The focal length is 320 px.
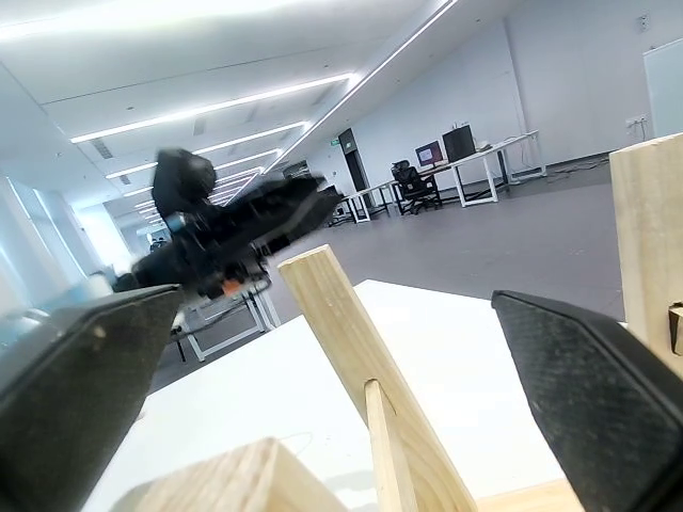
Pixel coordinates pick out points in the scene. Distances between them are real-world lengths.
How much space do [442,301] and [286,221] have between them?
1.595 feet

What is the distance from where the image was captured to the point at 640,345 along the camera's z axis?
5.7cm

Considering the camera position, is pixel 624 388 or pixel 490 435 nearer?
pixel 624 388

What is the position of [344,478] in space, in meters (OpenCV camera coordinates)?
(0.004, 0.198, 0.315)

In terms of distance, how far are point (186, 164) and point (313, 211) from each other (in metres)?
0.084

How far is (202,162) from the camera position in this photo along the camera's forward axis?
21.1 centimetres

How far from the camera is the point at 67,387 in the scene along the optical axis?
55 millimetres

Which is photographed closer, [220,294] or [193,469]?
[193,469]

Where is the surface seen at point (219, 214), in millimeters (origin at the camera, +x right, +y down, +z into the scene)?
(-79, -39, 211)

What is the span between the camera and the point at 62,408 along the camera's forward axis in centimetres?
5.4

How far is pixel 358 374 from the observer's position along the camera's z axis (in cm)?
13.9

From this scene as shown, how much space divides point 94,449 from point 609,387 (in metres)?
0.095

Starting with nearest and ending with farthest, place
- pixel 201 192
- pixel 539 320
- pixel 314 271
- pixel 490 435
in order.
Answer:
pixel 539 320 < pixel 314 271 < pixel 201 192 < pixel 490 435

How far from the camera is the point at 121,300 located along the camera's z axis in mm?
73

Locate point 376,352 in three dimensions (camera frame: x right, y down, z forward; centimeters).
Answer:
(1.5, 3.3, 13.9)

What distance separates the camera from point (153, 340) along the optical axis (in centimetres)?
8.4

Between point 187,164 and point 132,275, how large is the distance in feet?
0.298

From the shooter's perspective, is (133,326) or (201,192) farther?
(201,192)

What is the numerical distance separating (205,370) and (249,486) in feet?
2.341

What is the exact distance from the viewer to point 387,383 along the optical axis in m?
0.138

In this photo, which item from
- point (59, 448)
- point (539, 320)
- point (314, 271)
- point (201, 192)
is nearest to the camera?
point (59, 448)

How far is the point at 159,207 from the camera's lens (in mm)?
216

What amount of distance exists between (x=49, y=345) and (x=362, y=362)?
0.106 meters
